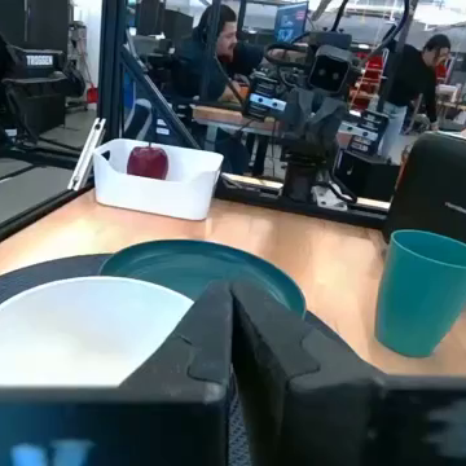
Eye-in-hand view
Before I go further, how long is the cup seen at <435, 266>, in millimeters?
119mm
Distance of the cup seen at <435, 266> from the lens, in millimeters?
345mm
